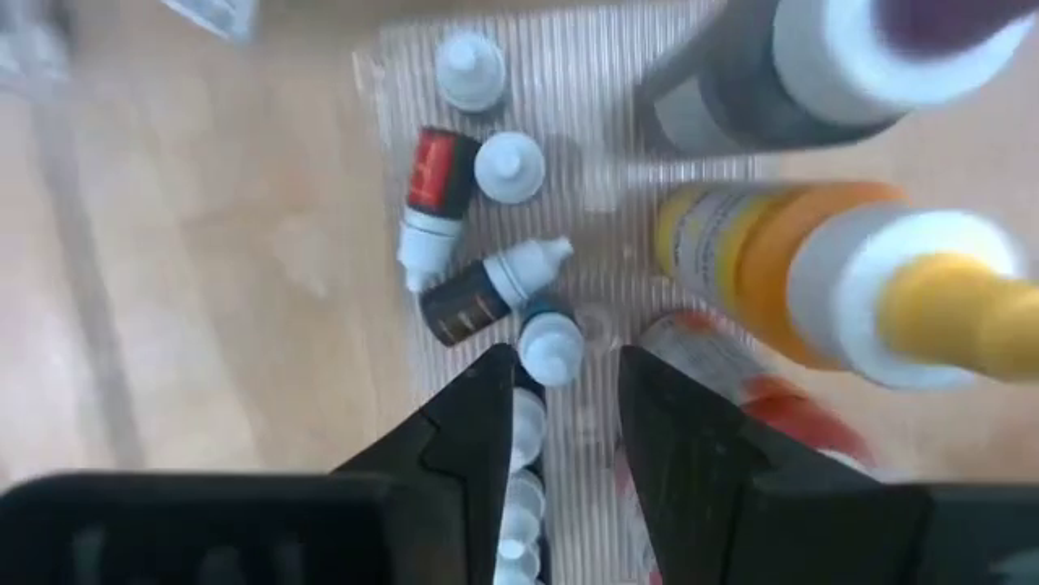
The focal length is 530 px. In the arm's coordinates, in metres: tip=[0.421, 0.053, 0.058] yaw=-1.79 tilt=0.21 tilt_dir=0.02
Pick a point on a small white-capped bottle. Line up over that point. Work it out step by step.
Small white-capped bottle: at (549, 340)
Going straight down, the gripper lands at: (561, 345)
Error right in the image: about -0.003 m
Error up in the image: about 0.001 m
Image right, in the arm's axes = (cos(yaw), sin(yaw)) = (cos(-1.79), sin(-1.79)) = (-0.217, -0.976)
Image up, in the arm's axes = (-sin(yaw), cos(yaw)) = (0.976, -0.217)
Move = error right * image right + error up * image up = -0.003 * (-0.217, -0.976) + 0.001 * (0.976, -0.217) = (0.002, 0.003) m
Target = tip + move = (0.421, 0.053) + (0.002, 0.003) = (0.423, 0.056) m
Distance to move = sqrt(0.002^2 + 0.003^2) = 0.004 m
Lined up before moving (within 0.02 m)? 0.004 < 0.02, so yes
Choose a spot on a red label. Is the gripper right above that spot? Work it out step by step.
Red label: at (432, 164)
Going straight down, the gripper lands at: (561, 345)
Error right in the image: about -0.036 m
Error up in the image: about 0.047 m
Image right, in the arm's axes = (cos(yaw), sin(yaw)) = (cos(-1.79), sin(-1.79)) = (-0.217, -0.976)
Image up, in the arm's axes = (-sin(yaw), cos(yaw)) = (0.976, -0.217)
Move = error right * image right + error up * image up = -0.036 * (-0.217, -0.976) + 0.047 * (0.976, -0.217) = (0.054, 0.025) m
Target = tip + move = (0.421, 0.053) + (0.054, 0.025) = (0.475, 0.078) m
Distance to move = sqrt(0.054^2 + 0.025^2) = 0.060 m
Lined up (within 0.02 m)? 0.060 >= 0.02, so no
